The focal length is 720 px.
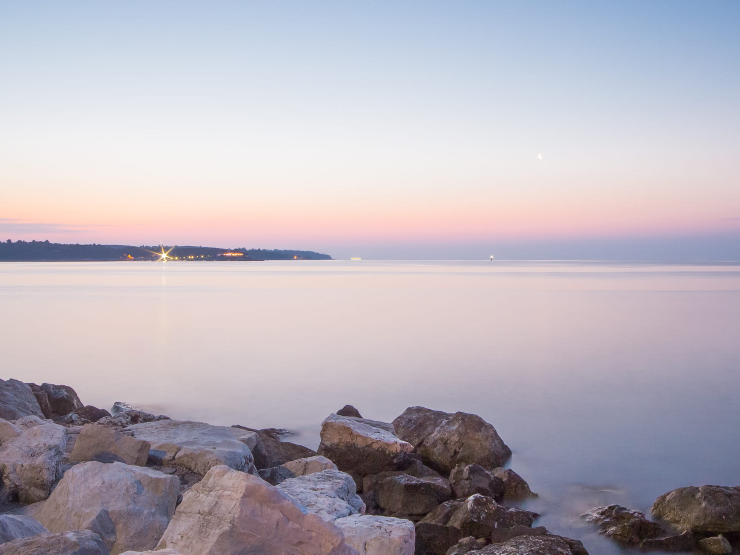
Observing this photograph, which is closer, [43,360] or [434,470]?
[434,470]

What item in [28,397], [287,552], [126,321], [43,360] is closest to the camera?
[287,552]

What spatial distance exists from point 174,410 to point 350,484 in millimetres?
9725

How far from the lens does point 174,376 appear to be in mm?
20199

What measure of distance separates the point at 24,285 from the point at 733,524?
6533 centimetres

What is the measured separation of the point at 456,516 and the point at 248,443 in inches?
106

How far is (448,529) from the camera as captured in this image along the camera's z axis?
7493 mm

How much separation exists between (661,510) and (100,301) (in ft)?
139

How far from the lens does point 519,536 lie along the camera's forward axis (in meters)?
7.12

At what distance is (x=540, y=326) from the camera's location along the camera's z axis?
31.8m

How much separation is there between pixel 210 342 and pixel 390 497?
18.8 metres

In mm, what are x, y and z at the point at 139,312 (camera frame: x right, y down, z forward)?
(-11929, 2009, 38772)

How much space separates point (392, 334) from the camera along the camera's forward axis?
2908cm

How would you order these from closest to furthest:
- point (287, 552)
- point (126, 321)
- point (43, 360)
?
point (287, 552)
point (43, 360)
point (126, 321)

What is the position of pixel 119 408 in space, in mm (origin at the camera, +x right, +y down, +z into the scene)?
(-5181, 2797, 15325)

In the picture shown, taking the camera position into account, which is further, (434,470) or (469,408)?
(469,408)

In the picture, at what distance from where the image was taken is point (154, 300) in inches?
1911

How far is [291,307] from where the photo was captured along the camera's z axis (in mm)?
42601

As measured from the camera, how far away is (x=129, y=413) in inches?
480

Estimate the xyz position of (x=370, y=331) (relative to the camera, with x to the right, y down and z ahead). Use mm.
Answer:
(114, 2352, 30112)

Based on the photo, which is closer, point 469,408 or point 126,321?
point 469,408

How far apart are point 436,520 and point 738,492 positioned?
398cm

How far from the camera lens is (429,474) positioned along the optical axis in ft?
33.9
